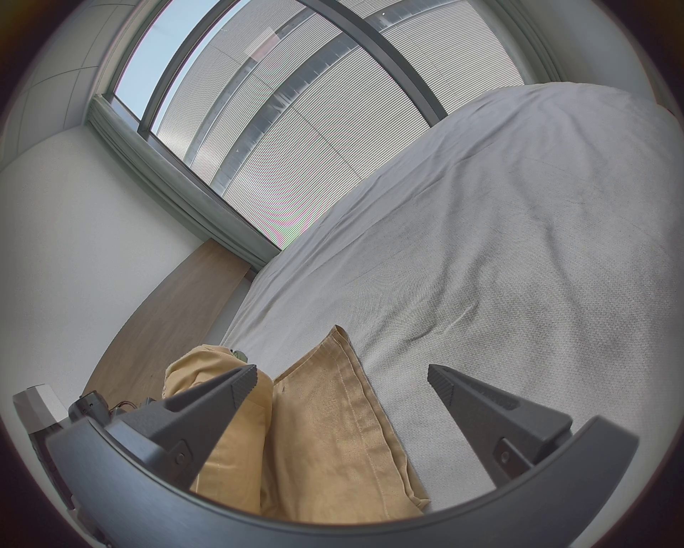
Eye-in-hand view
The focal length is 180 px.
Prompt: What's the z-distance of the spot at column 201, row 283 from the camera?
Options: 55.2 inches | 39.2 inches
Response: 39.2 inches

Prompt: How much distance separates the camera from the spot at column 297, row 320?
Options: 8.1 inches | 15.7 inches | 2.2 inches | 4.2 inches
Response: 15.7 inches

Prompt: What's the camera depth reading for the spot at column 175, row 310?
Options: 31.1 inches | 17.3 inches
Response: 31.1 inches

